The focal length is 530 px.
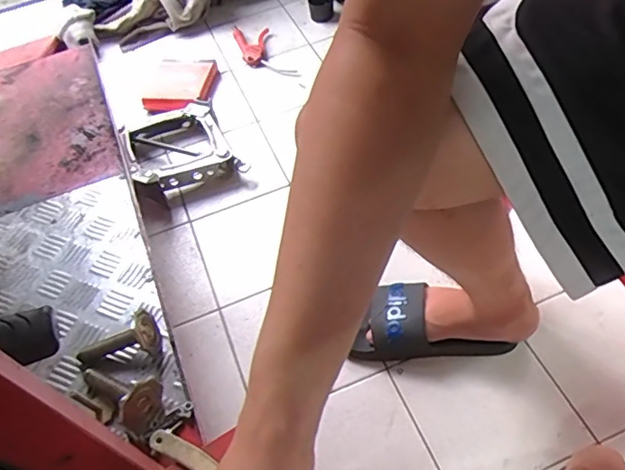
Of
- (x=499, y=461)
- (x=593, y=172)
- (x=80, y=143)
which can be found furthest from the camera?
(x=80, y=143)

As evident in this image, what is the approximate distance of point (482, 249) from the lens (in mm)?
519

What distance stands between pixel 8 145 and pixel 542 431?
881 millimetres

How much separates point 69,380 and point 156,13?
96.1cm

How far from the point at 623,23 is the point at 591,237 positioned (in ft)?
0.48

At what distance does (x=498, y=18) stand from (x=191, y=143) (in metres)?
0.79

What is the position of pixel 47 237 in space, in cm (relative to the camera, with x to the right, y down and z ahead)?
(-36.2, 0.3, 72.2)

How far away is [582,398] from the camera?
70.1 centimetres

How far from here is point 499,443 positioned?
0.69m

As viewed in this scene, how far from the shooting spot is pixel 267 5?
133.4cm

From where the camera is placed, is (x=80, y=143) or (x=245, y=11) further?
(x=245, y=11)

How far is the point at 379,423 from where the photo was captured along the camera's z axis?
0.71 metres

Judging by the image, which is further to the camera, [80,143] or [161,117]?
[161,117]

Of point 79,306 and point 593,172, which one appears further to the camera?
point 79,306

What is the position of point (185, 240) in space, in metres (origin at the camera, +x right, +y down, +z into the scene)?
(-0.220, 0.010, 0.918)

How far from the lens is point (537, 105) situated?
0.35 m

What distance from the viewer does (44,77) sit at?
3.051 ft

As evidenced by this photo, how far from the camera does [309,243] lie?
0.982ft

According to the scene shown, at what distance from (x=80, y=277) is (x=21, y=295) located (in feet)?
0.24

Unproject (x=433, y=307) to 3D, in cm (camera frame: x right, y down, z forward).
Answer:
(16.6, 9.9, 72.2)

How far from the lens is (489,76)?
362mm

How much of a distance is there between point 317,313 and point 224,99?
895 mm

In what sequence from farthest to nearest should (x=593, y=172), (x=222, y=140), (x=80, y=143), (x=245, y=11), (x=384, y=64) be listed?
(x=245, y=11) → (x=222, y=140) → (x=80, y=143) → (x=593, y=172) → (x=384, y=64)
